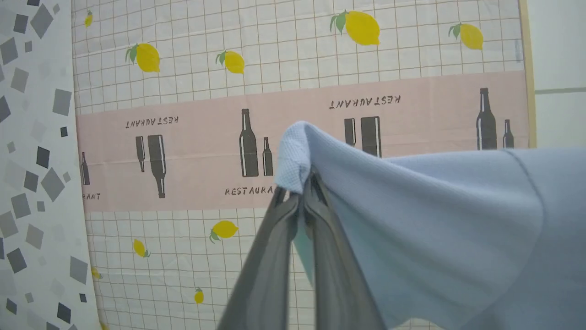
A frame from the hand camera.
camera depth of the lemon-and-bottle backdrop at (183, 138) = 58.2 cm
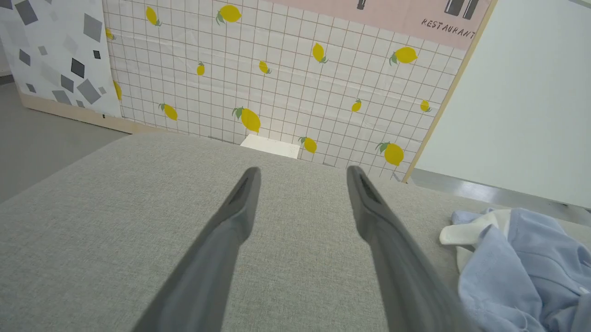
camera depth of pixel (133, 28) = 79.8 cm
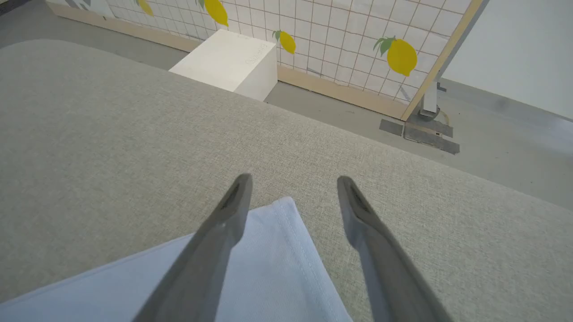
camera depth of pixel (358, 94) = 73.0 cm
